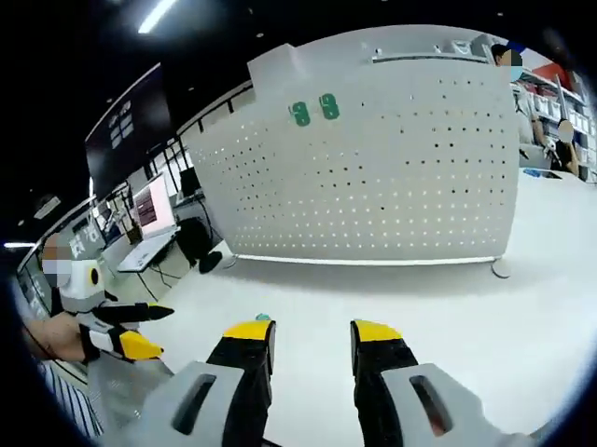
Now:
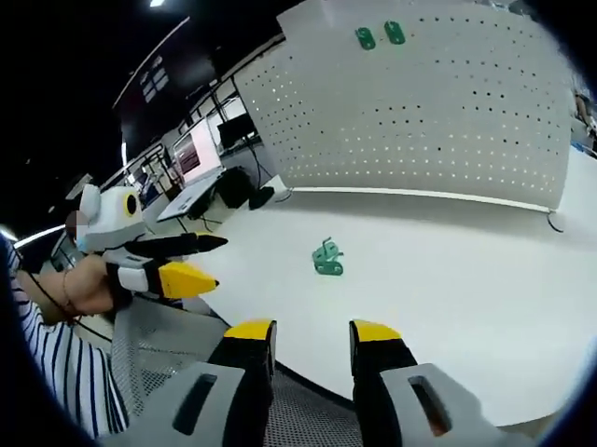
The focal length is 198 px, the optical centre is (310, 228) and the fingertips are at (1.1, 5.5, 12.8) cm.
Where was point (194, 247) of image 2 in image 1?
[147, 315]
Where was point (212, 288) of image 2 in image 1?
[159, 354]
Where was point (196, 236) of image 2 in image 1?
[147, 306]
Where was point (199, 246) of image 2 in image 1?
[150, 314]
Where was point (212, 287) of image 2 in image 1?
[159, 353]
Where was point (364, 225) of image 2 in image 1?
[302, 297]
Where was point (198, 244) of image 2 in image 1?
[149, 313]
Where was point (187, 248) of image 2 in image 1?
[141, 316]
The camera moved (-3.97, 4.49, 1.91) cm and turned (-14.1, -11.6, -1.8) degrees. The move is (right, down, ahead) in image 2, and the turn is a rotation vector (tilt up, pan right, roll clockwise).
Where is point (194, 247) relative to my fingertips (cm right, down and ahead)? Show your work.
In image 1: (147, 315)
Lens distortion: too large to triangulate
Estimated depth ~ 23.6 cm
Right of the camera ~ -15.9 cm
Down from the camera ~ 2.5 cm
From the fingertips = (right, down, depth) - fingertips = (-15.9, 2.5, 23.6) - (1.1, 5.5, 12.8) = (-17.0, -3.0, 10.8) cm
Between the fingers? no
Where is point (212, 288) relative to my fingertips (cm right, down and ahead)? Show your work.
In image 1: (159, 354)
Lens distortion: too large to triangulate
Estimated depth ~ 13.6 cm
Right of the camera ~ -7.7 cm
Down from the camera ~ 4.7 cm
From the fingertips = (right, down, depth) - fingertips = (-7.7, 4.7, 13.6) - (1.1, 5.5, 12.8) = (-8.8, -0.8, 0.8) cm
Between the fingers? no
